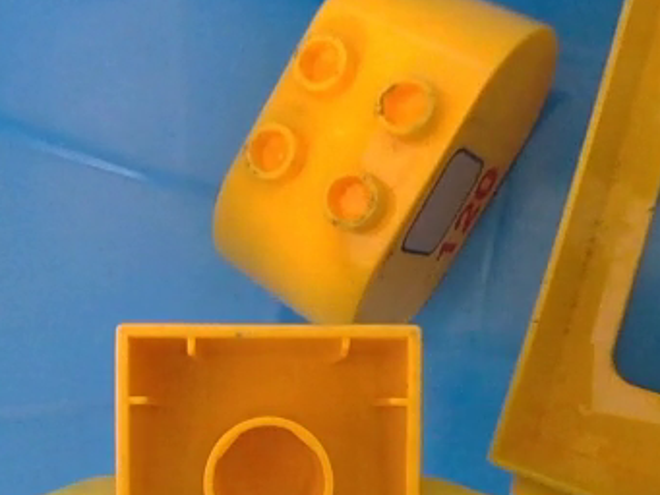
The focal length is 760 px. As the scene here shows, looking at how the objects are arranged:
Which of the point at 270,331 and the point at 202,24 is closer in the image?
the point at 270,331

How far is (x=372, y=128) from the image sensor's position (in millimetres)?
117

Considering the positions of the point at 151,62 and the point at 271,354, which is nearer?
the point at 271,354

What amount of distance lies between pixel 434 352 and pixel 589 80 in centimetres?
5.9

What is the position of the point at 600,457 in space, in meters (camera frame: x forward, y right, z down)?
(0.132, 0.045, 0.035)

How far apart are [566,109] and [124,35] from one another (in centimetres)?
8.2

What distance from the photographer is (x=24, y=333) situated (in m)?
0.103

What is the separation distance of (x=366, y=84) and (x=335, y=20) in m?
0.013

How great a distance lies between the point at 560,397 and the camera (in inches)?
5.29

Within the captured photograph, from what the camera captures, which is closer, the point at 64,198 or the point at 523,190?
the point at 64,198

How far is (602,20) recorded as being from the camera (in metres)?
0.145

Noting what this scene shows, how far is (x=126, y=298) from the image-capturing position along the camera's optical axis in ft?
0.402

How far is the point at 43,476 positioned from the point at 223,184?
0.180 feet

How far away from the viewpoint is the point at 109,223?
115 mm

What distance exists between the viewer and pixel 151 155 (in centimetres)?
12.1

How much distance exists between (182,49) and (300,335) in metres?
0.067

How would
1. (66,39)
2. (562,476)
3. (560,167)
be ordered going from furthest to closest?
1. (560,167)
2. (562,476)
3. (66,39)

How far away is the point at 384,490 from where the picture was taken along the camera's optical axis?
0.257ft

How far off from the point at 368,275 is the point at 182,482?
5.0cm

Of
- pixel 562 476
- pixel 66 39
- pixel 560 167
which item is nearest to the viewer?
pixel 66 39

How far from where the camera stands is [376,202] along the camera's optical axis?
114 millimetres

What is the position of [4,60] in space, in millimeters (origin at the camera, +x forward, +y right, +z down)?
(91, -41, -23)

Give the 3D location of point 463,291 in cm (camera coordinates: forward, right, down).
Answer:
(15.0, 2.5, 0.8)
